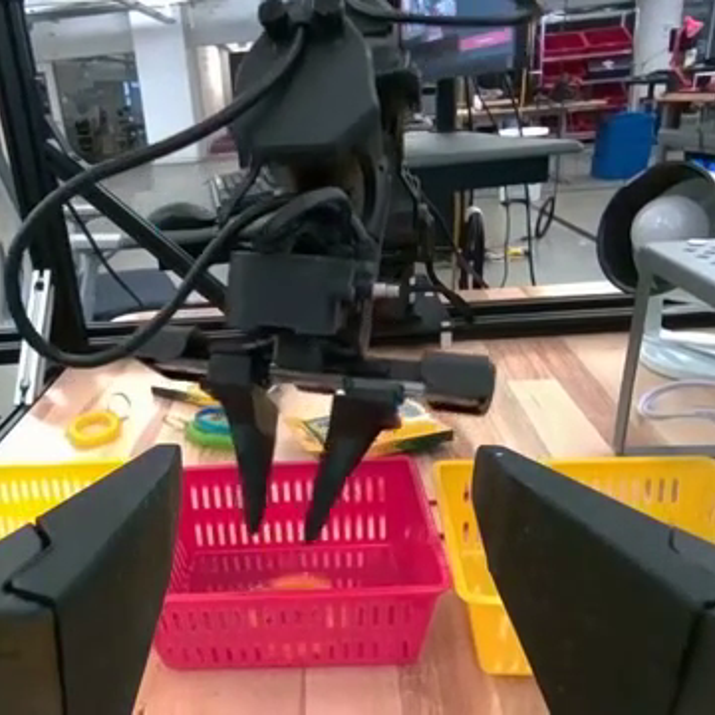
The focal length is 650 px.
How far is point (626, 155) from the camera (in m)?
4.862
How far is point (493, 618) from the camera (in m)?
0.276
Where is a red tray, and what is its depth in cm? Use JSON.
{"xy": [237, 624], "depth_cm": 29.5}
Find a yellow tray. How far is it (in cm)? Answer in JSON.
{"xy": [684, 489], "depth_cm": 35.0}
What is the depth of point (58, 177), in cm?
65.6
